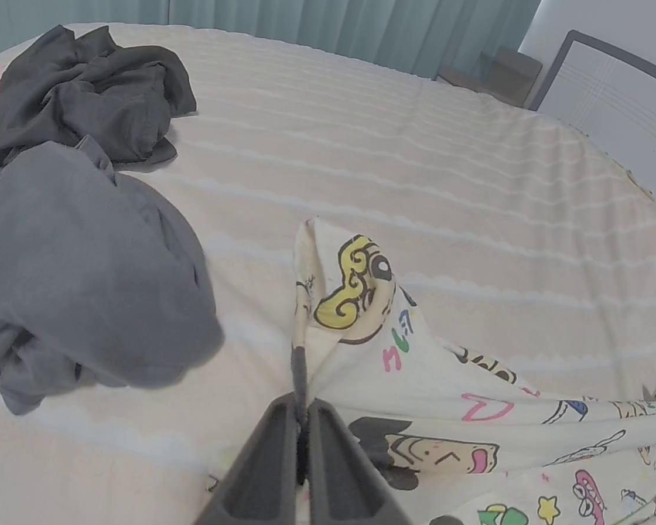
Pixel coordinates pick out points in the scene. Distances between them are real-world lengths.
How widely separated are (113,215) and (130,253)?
24mm

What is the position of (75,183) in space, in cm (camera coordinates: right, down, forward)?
(-13.6, -4.1, 12.8)

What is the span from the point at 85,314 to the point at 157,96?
0.274 m

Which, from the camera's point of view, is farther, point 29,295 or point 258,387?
point 258,387

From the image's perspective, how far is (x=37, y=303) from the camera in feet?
0.316

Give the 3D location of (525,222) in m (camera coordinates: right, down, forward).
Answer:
(0.292, -0.054, 0.406)

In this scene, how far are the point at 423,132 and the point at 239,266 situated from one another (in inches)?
18.69

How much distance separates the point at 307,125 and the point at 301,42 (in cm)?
108.3

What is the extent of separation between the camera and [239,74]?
0.538 meters

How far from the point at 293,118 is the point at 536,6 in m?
1.616

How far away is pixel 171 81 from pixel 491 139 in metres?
0.688

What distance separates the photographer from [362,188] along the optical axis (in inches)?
13.48

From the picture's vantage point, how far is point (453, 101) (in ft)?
2.707

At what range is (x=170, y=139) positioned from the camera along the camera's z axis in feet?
1.043

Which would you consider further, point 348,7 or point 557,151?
point 348,7

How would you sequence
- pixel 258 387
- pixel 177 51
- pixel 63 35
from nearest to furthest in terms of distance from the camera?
pixel 258 387, pixel 63 35, pixel 177 51

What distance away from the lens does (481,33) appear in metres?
1.212

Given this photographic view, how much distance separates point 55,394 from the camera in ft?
0.411

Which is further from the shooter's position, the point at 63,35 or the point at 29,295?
the point at 63,35

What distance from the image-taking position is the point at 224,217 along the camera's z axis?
0.831ft

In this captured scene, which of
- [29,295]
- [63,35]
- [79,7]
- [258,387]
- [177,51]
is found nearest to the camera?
[29,295]

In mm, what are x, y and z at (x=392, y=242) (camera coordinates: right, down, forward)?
(62, -18, 291)

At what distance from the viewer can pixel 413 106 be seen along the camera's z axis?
66.2 centimetres
